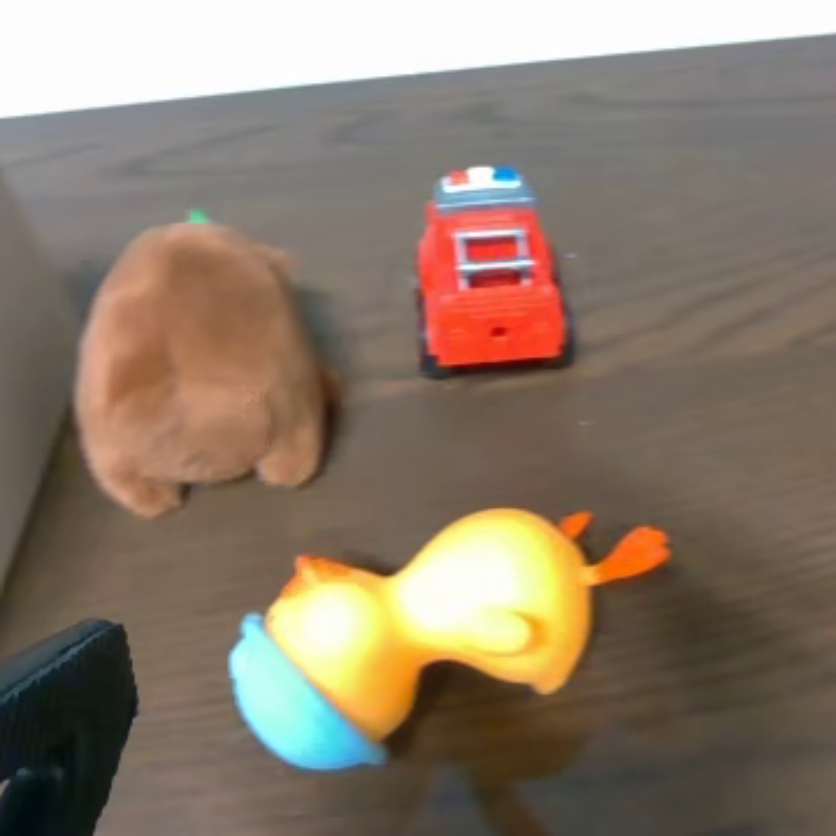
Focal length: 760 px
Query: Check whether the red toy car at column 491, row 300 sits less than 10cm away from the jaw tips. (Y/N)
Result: N
